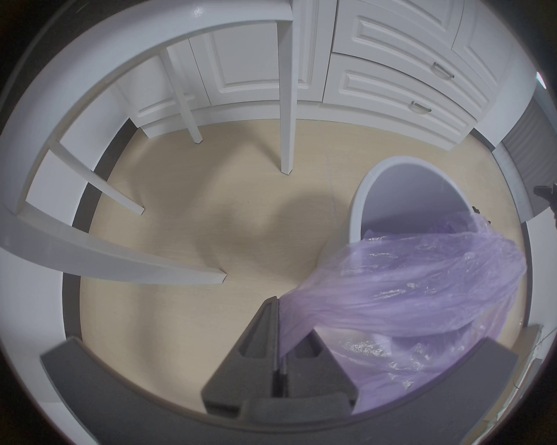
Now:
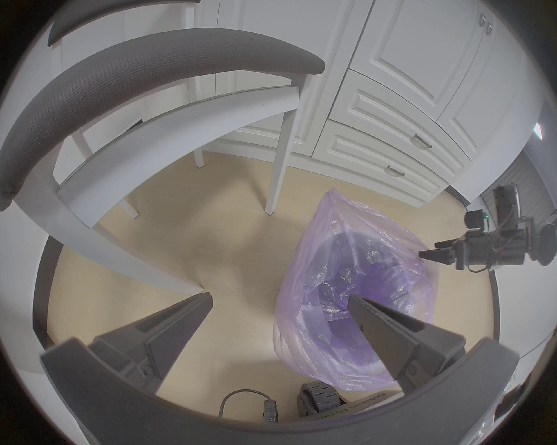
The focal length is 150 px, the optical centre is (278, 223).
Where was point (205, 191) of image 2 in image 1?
[209, 166]
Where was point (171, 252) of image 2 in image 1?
[185, 239]
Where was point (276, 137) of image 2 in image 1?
[275, 86]
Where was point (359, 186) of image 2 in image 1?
[383, 129]
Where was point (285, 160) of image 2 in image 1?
[293, 95]
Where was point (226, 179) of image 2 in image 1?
[230, 147]
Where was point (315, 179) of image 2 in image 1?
[331, 127]
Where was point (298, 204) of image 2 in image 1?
[318, 157]
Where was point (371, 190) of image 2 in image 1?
[396, 133]
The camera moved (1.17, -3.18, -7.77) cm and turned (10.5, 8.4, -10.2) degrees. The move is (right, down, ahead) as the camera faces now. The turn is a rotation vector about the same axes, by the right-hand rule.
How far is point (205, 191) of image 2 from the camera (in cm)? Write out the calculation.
Match in image 1: (209, 166)
Lens distortion: too large to triangulate
Depth by eye: about 51.8 cm
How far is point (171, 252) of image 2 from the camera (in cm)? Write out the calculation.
Match in image 1: (185, 239)
Lens distortion: too large to triangulate
Depth by eye: about 38.9 cm
